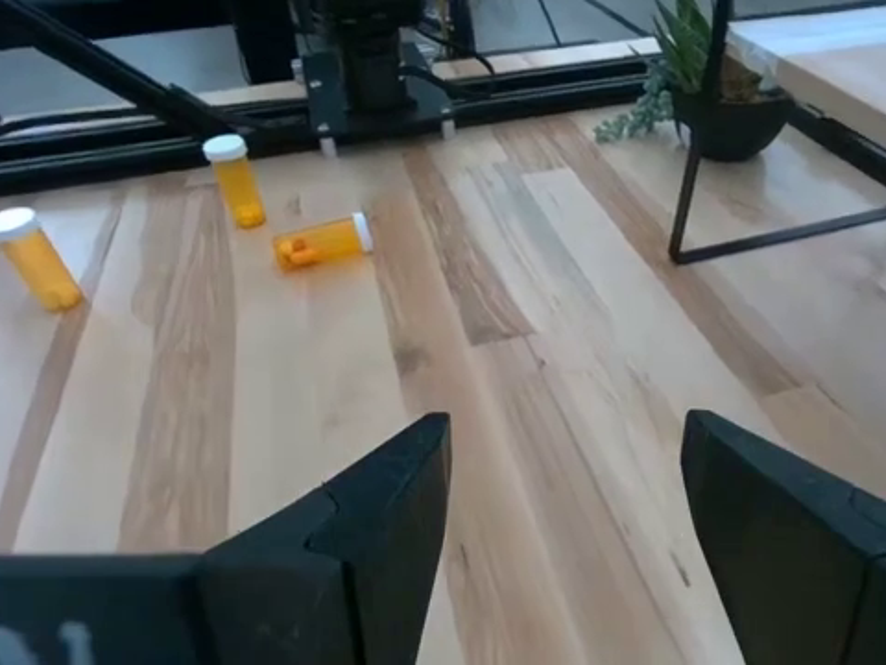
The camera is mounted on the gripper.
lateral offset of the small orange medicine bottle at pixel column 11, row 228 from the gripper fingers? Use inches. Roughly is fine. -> Left: 12 in.
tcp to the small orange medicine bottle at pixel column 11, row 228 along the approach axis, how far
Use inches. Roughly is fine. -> Around 10 in.
